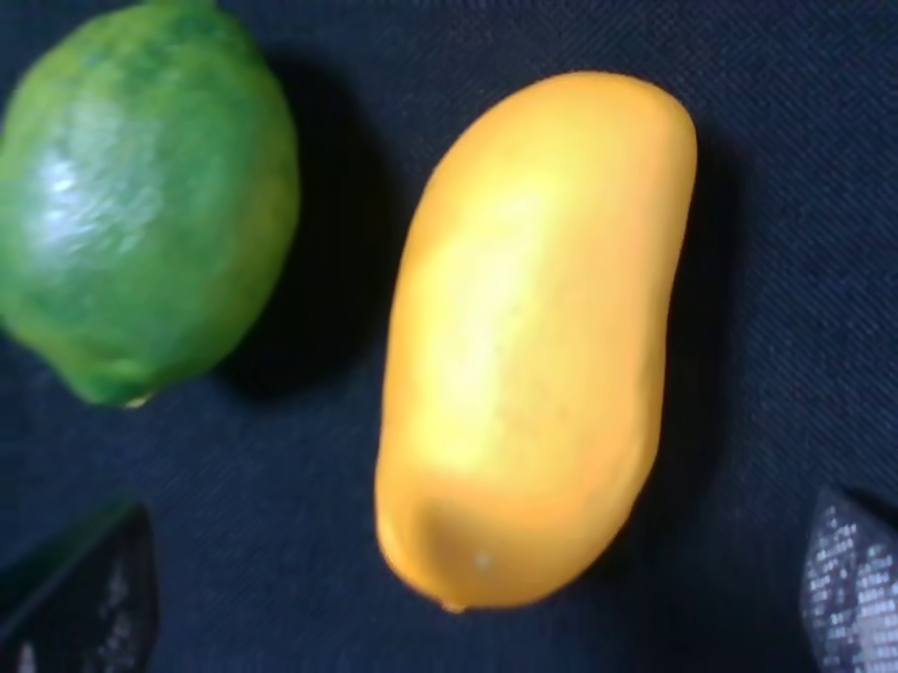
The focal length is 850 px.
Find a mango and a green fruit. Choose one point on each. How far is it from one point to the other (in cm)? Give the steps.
Mango: pixel (533, 338), depth ≈ 16.5 cm
Green fruit: pixel (142, 196), depth ≈ 17.2 cm
Difference across the image ≈ 8.3 cm
Depth difference = 17.2 - 16.5 = 0.7 cm
Straight-line distance = √(difference across the image² + depth difference²) = √(8.3² + 0.7²) = 8.3 cm
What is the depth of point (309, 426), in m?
0.230
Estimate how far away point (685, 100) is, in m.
0.207
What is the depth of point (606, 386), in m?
0.167
